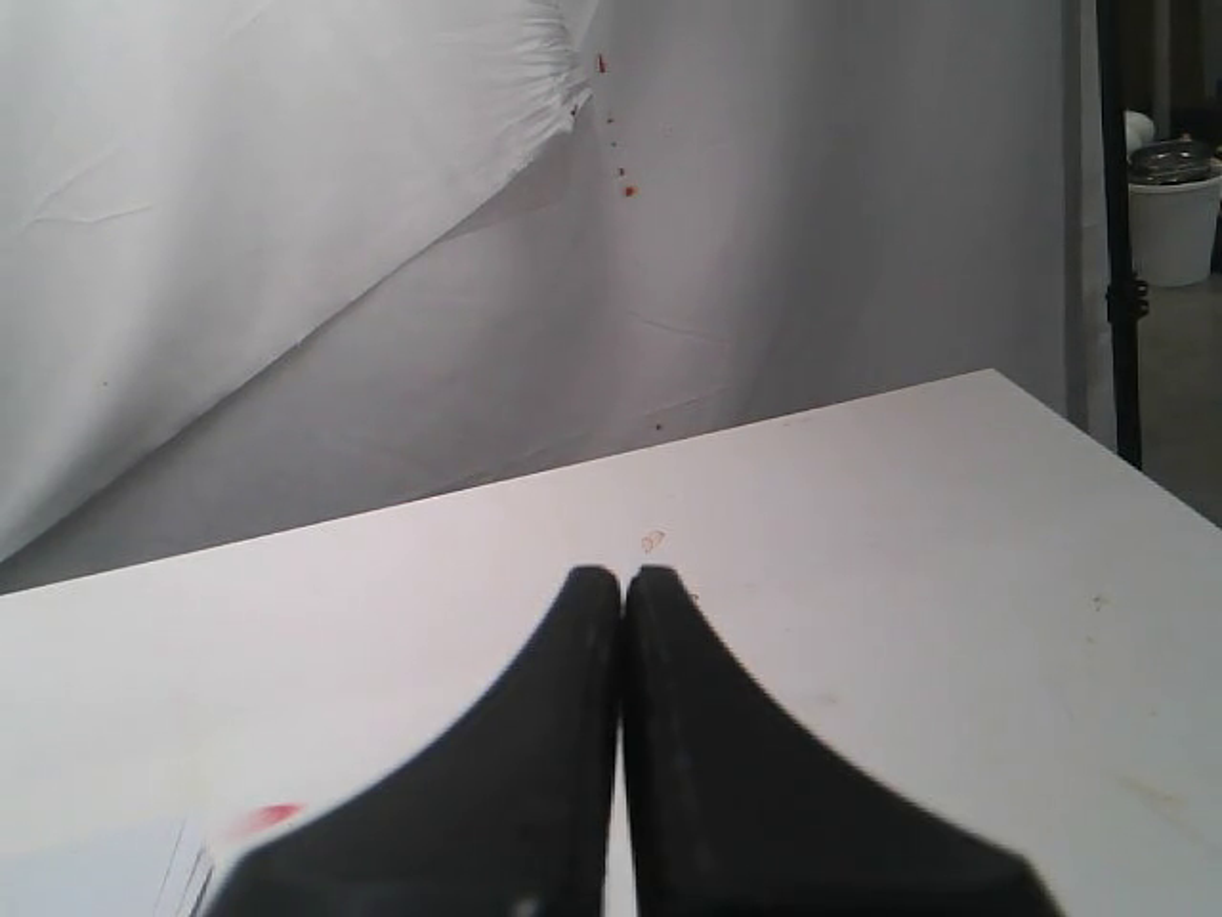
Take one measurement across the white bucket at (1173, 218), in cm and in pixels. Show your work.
Actual size ~ 25.7 cm
Edges: (1175, 186), (1175, 285)
Size in pixels = 285 - 186 = 99 px
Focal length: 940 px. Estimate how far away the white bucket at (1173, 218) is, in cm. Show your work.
Depth = focal length * actual size / size in pixels = 940 * 25.7 / 99 = 244.0 cm
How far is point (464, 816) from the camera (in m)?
0.062
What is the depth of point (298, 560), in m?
0.632
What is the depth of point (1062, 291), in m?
1.013
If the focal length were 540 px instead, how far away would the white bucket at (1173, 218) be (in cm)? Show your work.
Depth = focal length * actual size / size in pixels = 540 * 25.7 / 99 = 140.2 cm
